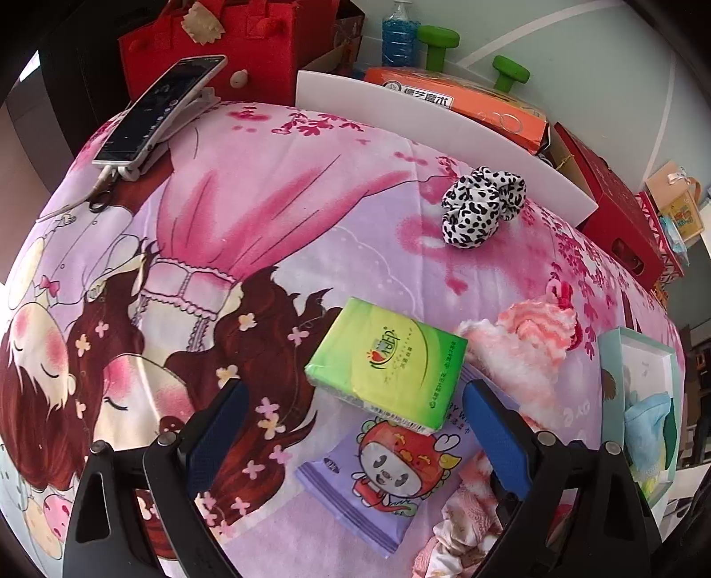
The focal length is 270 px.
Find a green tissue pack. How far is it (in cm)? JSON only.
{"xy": [387, 365], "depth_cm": 11.6}
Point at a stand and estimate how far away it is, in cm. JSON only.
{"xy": [186, 119], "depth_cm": 19.4}
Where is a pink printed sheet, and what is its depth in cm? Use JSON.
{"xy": [267, 214], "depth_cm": 17.1}
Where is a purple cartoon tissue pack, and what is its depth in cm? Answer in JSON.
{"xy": [378, 480], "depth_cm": 10.7}
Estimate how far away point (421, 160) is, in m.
0.226
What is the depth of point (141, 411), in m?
0.109
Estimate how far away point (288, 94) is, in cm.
24.0
